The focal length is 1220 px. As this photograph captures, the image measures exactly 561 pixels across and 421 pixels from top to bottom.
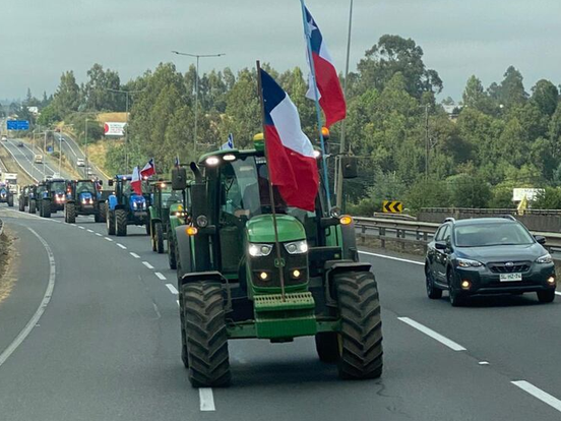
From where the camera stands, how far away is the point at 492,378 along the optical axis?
12.1m

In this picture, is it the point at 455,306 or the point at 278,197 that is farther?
the point at 455,306

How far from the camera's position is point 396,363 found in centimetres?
1358

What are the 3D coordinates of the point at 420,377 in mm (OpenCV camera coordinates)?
(1416, 1694, 12398)

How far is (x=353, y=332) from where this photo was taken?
12.0m

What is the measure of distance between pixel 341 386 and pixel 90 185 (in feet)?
196

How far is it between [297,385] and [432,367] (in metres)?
1.73

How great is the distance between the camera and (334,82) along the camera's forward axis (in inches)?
914

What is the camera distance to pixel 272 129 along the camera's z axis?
12.4 meters

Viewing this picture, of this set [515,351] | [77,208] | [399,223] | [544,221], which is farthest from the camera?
[77,208]

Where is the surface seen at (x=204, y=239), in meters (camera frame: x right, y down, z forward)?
(-0.83, 0.32, 13.39)

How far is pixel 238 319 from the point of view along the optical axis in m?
12.7

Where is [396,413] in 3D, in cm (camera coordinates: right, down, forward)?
(98, 171, 1034)

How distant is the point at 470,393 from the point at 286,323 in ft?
6.15

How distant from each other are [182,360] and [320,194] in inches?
100

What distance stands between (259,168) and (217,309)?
1.96m

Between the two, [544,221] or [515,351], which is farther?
[544,221]

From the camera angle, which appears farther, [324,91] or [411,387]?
[324,91]

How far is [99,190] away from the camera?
67688 millimetres

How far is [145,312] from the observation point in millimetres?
20966

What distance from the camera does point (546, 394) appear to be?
11044mm

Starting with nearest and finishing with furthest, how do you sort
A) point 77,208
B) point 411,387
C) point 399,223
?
point 411,387
point 399,223
point 77,208

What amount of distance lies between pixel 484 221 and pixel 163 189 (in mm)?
18480
